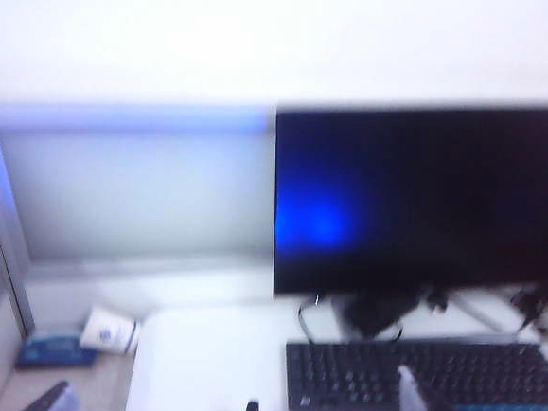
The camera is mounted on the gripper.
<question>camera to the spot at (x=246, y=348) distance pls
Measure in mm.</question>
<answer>Looks like 746 mm.</answer>
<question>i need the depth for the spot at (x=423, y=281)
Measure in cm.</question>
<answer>The camera is 76.2 cm from the spot at (x=423, y=281).</answer>
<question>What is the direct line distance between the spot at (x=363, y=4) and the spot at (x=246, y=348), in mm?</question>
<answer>That's roughly 602 mm.</answer>
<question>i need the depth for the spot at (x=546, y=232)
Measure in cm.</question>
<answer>Its depth is about 73.4 cm.</answer>
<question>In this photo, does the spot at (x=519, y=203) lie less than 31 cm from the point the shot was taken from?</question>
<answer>no</answer>
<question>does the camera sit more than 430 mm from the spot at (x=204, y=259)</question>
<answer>yes</answer>
